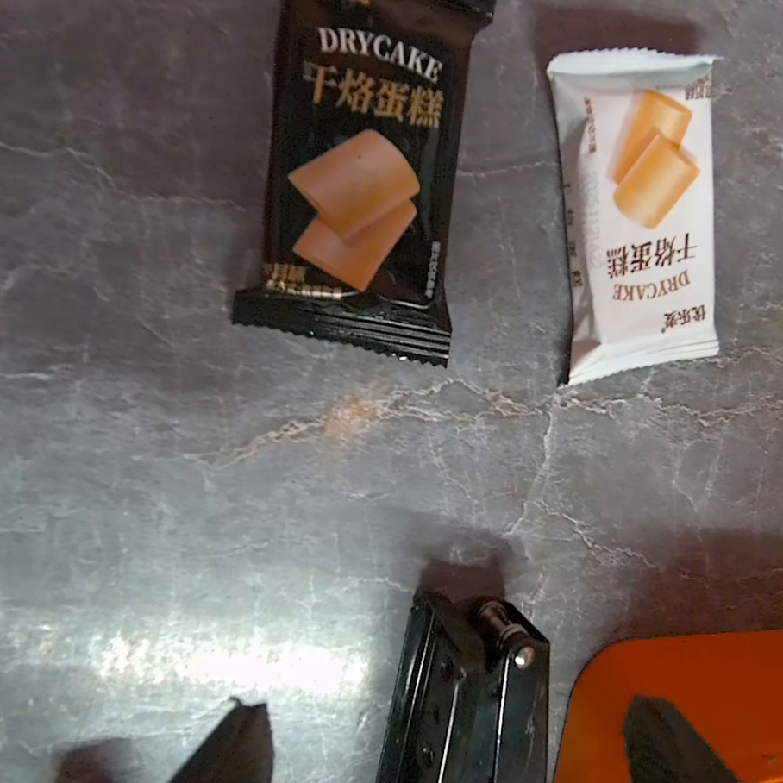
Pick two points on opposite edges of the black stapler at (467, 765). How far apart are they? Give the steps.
Physical size ≈ 5.0 cm
Opposite edges: (380, 755), (546, 775)
Size in the image = √((546 − 380)² + (775 − 755)²) = 167 px
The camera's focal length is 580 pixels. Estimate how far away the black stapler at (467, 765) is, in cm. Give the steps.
Distance from the camera = focal length × physical size ÷ size in the image = 580 × 5.0 ÷ 167 = 17.4 cm
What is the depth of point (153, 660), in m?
0.151
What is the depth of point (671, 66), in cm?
15.4
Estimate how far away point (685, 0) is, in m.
0.168
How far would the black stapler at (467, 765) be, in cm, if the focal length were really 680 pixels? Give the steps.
Distance from the camera = focal length × physical size ÷ size in the image = 680 × 5.0 ÷ 167 = 20.4 cm
